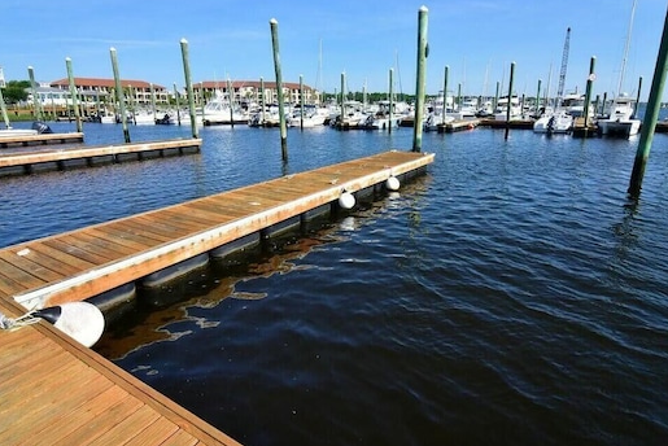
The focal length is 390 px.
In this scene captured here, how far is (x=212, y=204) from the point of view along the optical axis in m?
10.4

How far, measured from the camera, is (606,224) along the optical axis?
1071 centimetres

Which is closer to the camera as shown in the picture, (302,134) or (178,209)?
(178,209)

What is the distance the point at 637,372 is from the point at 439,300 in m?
2.89

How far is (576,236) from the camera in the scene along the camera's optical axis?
9857 millimetres

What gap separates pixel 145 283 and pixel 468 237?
24.4 ft

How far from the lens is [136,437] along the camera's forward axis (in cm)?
319

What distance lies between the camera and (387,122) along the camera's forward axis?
49110 millimetres

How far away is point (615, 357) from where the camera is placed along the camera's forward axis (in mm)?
5332

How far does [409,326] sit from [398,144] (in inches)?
1158

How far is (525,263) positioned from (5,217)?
579 inches

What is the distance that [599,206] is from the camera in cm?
1260

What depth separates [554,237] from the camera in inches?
385

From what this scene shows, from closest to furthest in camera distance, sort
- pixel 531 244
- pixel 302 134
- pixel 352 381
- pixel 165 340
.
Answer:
pixel 352 381, pixel 165 340, pixel 531 244, pixel 302 134

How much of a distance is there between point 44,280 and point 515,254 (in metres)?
8.90

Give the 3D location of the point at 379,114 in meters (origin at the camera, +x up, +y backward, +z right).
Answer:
(15.24, -53.55, 6.44)

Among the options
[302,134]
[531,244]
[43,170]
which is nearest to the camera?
[531,244]

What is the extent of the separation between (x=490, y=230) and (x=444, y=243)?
1792 millimetres

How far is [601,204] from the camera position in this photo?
12928 mm

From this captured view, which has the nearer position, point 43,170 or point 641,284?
point 641,284

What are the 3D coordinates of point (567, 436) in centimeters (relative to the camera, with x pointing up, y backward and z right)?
(-227, -417, 250)

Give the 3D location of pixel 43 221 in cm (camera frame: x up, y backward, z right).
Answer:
(9, -1186, -851)
